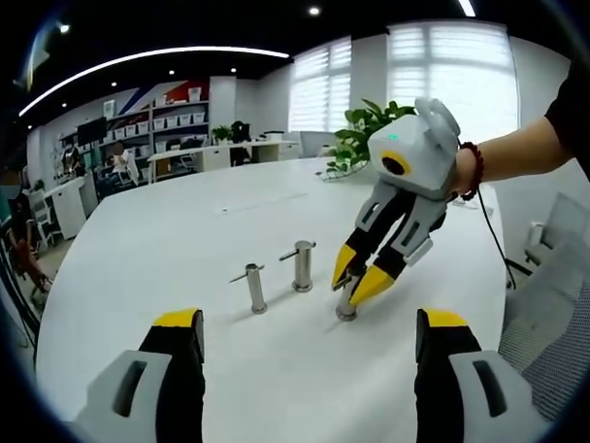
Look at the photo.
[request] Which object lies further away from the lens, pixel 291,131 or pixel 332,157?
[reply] Of the two, pixel 291,131 and pixel 332,157, the farther is pixel 291,131.
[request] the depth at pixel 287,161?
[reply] Pixel 287,161 has a depth from the camera of 1.20 m.
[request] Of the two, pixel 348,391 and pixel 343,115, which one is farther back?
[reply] Out of pixel 348,391 and pixel 343,115, the one further from the camera is pixel 343,115.
